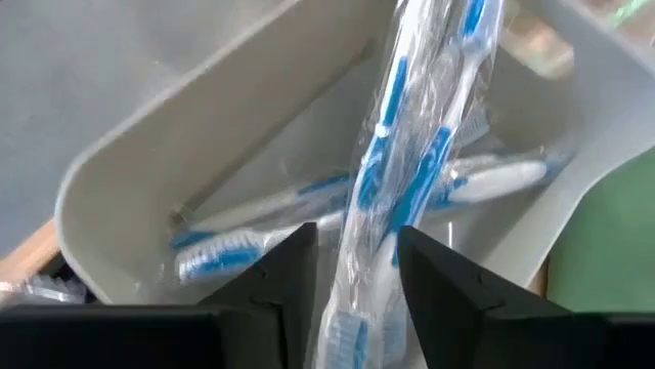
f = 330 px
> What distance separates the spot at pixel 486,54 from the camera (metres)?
approximately 0.138 m
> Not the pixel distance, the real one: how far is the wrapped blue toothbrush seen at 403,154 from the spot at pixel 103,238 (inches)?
approximately 4.1 in
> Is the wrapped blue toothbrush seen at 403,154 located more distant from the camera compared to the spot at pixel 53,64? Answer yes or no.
no
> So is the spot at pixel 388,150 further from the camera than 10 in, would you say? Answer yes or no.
no
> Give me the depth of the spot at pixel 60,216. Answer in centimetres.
approximately 8.6 cm
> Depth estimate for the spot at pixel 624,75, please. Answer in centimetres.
approximately 13.7 cm
